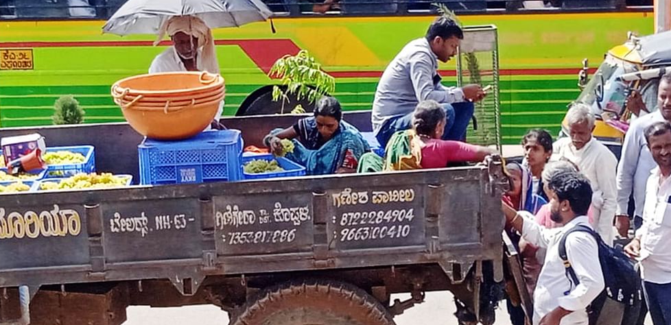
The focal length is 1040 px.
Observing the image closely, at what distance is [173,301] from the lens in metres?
5.35

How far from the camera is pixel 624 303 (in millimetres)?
4832

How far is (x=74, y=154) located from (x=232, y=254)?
174cm

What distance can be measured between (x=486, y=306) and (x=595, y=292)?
2.89ft

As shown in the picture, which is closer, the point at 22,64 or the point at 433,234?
the point at 433,234

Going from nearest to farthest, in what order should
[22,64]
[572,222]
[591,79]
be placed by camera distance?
[572,222]
[591,79]
[22,64]

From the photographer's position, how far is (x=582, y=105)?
6.52m

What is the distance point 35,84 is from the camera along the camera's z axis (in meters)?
10.8

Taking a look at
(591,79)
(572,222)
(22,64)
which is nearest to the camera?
(572,222)

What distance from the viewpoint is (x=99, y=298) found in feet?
16.7

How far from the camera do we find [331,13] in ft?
35.5

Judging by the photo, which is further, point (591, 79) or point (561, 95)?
point (561, 95)

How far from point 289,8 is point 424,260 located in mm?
6239

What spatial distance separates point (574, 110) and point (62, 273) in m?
3.29

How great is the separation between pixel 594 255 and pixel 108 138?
3260 millimetres

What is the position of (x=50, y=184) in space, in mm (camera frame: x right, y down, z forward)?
(-1499, 114, 5455)

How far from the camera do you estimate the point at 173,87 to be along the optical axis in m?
5.82

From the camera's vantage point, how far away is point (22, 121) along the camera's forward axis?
11.0 m

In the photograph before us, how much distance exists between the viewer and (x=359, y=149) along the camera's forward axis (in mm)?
5791

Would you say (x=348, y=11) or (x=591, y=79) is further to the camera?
(x=348, y=11)

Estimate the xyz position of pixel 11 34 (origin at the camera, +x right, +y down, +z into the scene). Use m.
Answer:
(-3.35, -1.32, 10.72)

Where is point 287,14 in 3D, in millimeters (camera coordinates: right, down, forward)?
(-504, -1548, 10837)

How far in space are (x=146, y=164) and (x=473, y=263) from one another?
1672 mm
